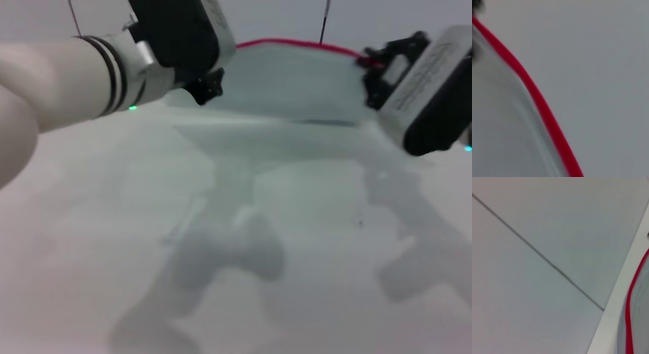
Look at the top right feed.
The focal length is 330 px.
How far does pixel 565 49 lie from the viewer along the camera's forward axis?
1.320ft

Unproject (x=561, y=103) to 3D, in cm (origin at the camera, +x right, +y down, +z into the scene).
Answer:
(0.1, 1.8, 39.5)

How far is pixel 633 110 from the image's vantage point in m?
0.355

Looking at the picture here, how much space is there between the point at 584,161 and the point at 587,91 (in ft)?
0.264

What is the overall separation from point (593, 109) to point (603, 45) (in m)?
0.074

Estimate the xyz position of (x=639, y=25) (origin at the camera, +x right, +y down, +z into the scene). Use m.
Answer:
(0.083, -0.067, 0.363)

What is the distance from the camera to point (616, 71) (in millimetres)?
369

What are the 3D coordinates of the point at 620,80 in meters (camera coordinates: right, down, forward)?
(0.065, -0.009, 0.366)

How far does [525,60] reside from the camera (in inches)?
16.65

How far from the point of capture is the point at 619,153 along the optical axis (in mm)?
357

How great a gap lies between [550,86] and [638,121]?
0.113 meters

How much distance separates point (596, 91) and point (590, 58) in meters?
0.040

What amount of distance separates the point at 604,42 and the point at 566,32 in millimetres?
52

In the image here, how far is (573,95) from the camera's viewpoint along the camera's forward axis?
1.278 feet

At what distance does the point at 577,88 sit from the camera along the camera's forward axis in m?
0.388

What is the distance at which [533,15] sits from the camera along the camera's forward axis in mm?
426

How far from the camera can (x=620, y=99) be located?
0.363 m

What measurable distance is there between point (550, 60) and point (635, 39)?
103mm
